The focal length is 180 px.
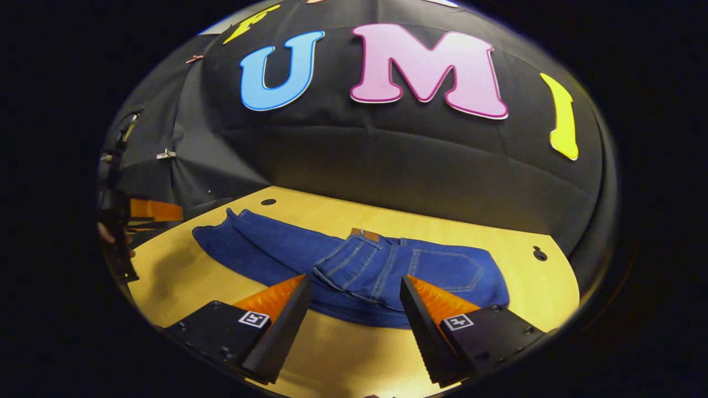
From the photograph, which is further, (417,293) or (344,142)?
(344,142)

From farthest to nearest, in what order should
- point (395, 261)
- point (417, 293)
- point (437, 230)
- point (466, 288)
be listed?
point (437, 230), point (395, 261), point (466, 288), point (417, 293)

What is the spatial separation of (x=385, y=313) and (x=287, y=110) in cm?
55.8

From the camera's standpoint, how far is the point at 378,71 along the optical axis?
288mm

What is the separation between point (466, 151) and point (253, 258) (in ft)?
1.67

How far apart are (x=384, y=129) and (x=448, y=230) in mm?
319

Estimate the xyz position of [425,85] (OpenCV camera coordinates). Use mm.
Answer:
(148, -284, 274)

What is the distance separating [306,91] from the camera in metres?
0.36

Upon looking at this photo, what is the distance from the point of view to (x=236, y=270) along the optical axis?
0.825 feet

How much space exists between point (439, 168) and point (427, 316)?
373 mm

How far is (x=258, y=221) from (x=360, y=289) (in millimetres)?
309

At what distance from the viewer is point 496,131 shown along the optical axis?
0.26 metres

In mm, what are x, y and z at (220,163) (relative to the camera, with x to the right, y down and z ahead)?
(-584, -194, 587)

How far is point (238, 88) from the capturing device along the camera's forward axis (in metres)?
0.40

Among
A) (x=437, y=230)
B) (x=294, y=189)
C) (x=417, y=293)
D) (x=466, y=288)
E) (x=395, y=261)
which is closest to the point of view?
(x=417, y=293)

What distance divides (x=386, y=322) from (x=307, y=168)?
48.7cm

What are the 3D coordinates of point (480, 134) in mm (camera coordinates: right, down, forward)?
(274, -170, 287)

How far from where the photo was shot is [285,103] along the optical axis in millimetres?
388

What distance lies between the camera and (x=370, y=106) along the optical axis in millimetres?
345

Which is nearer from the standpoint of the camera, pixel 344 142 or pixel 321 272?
pixel 321 272

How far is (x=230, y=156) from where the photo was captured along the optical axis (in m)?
0.58

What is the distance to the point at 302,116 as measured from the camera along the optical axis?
1.343ft

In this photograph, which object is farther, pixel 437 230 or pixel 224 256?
pixel 437 230
